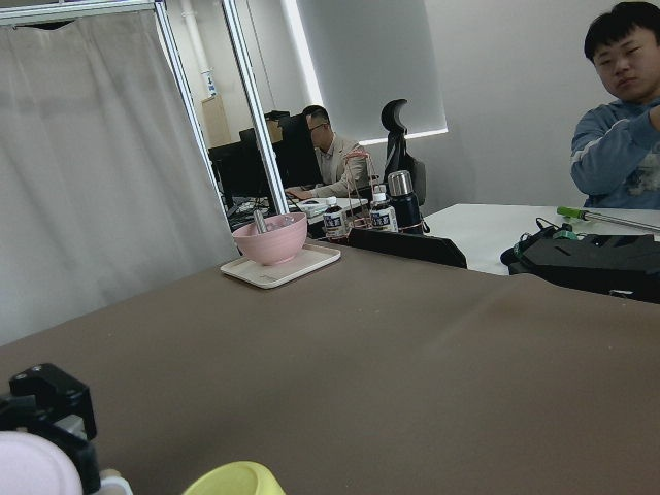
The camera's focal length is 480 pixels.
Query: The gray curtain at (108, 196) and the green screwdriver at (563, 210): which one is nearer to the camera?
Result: The green screwdriver.
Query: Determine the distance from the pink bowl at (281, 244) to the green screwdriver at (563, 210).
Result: 76.7 cm.
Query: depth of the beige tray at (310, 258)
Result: 118.5 cm.
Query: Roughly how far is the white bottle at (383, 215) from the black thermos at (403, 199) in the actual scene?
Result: 7.7 cm.
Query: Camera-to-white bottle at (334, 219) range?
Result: 130.2 cm.
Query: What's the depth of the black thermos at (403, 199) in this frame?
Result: 121.6 cm.
